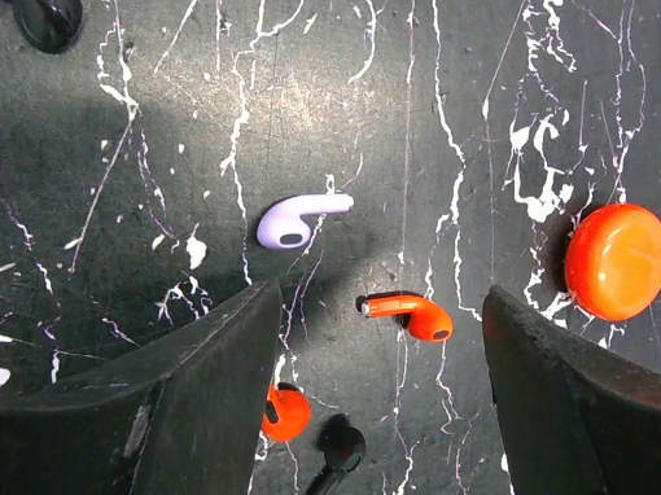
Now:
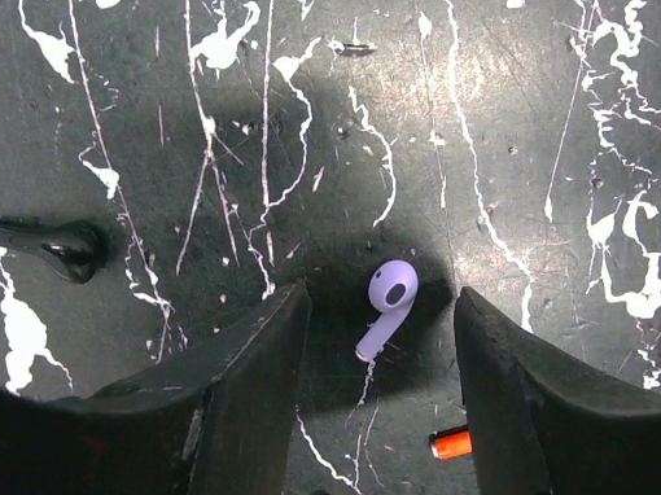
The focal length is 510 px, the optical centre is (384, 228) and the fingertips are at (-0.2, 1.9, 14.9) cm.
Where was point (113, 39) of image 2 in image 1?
out of view
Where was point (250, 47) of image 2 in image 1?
out of view
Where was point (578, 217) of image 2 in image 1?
[505, 122]
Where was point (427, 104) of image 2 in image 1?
out of view
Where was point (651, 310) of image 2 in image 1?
[543, 216]
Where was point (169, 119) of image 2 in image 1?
out of view
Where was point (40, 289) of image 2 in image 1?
out of view
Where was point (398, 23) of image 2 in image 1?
out of view
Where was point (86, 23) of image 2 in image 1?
out of view
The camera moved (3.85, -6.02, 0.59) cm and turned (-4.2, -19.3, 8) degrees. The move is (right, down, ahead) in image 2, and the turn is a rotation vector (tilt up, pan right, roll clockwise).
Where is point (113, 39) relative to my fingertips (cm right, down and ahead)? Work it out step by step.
Same point in image 1: out of view, so can't triangulate
Depth ~ 13.1 cm
Right of the camera = (x - centre x) * depth / focal length = (113 - 384) * 13.1 / 510 = -7.0 cm
Down from the camera = (y - centre y) * depth / focal length = (39 - 228) * 13.1 / 510 = -4.9 cm
From the fingertips = (right, down, depth) - fingertips = (-7.0, -4.9, 13.1) - (-0.2, 1.9, 14.9) = (-6.8, -6.8, -1.8) cm
Between the fingers? no
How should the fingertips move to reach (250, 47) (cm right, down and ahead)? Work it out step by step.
Same point in image 1: out of view, so can't triangulate
Depth ~ 13.6 cm
Right of the camera = (x - centre x) * depth / focal length = (250 - 384) * 13.6 / 510 = -3.6 cm
Down from the camera = (y - centre y) * depth / focal length = (47 - 228) * 13.6 / 510 = -4.8 cm
From the fingertips = (right, down, depth) - fingertips = (-3.6, -4.8, 13.6) - (-0.2, 1.9, 14.9) = (-3.4, -6.7, -1.3) cm
Between the fingers? no
